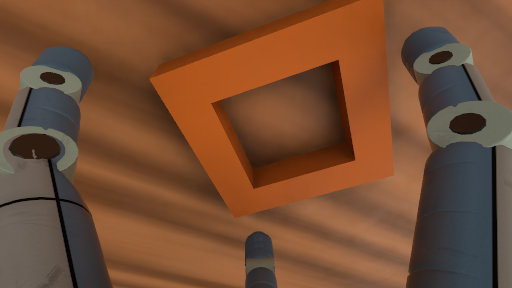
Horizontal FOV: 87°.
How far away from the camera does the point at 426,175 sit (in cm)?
6.7

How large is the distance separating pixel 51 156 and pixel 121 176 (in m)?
0.12

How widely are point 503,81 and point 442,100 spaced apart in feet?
0.36

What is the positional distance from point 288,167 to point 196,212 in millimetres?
79

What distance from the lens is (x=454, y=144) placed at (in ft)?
0.21

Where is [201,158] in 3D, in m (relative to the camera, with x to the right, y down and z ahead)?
(-0.029, 0.008, 0.145)

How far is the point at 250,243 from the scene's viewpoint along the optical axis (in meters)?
0.17

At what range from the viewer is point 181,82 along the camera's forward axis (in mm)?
120

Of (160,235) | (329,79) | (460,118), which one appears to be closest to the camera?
(460,118)

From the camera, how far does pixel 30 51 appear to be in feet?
0.42

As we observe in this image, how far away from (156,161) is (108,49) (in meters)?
0.07

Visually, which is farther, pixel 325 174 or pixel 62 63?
pixel 325 174

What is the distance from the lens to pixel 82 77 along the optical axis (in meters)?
0.10

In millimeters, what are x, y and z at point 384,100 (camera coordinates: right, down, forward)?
(61, -21, 130)

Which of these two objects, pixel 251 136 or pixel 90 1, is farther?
pixel 251 136

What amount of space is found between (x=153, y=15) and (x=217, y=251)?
7.11 inches

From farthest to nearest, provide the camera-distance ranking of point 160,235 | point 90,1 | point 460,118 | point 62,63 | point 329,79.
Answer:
1. point 160,235
2. point 329,79
3. point 90,1
4. point 62,63
5. point 460,118

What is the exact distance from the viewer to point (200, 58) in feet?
0.38

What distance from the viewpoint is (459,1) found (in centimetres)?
12.3

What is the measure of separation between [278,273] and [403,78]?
0.642 ft

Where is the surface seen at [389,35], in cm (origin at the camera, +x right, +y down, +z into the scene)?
(6.4, -5.2, 13.0)

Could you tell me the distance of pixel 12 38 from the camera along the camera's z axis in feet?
0.40

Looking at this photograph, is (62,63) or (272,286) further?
(272,286)
